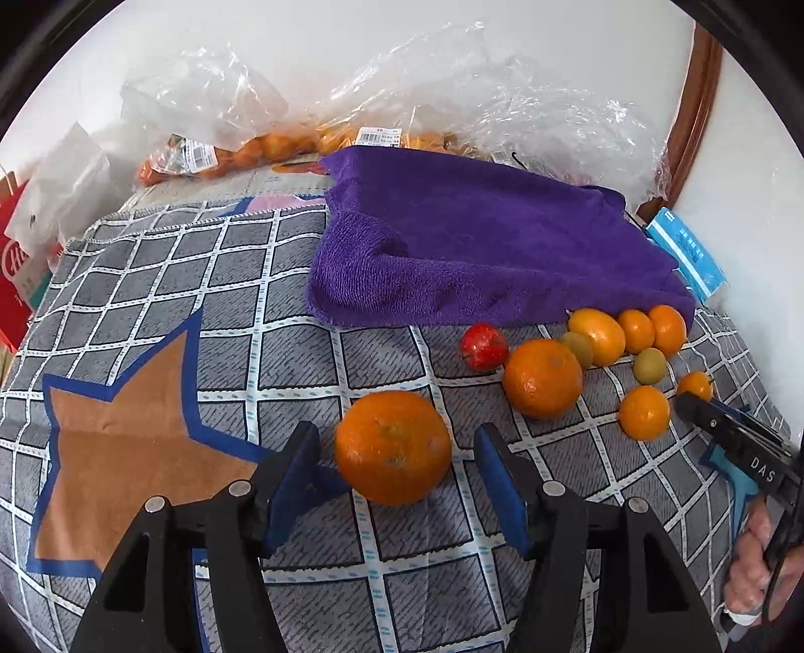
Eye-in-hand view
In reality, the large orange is 0.040 m wide.
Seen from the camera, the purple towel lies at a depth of 0.215 m.
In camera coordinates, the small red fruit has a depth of 0.143 m.
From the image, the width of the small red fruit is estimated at 0.024 m.
